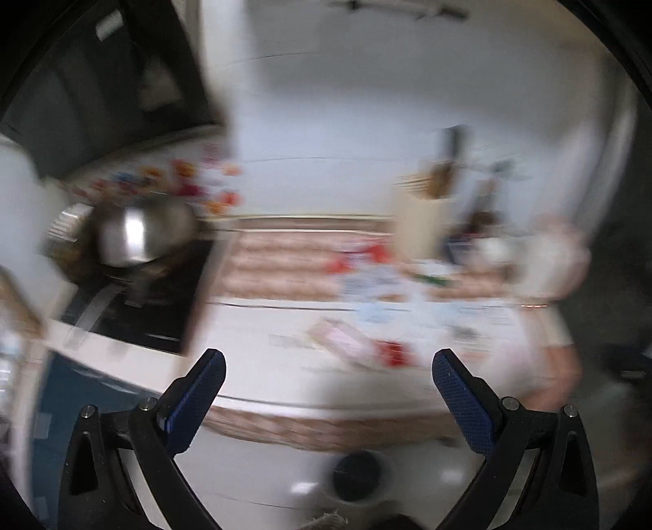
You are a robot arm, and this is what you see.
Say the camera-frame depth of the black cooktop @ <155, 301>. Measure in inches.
22.8 inches

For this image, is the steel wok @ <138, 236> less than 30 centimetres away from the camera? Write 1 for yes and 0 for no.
0

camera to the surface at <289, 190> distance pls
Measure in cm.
72.7 centimetres

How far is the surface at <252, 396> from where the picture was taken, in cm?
43.7 centimetres

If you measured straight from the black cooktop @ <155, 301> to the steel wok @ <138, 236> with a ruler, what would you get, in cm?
22.4 centimetres

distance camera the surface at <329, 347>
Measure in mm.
519 millimetres

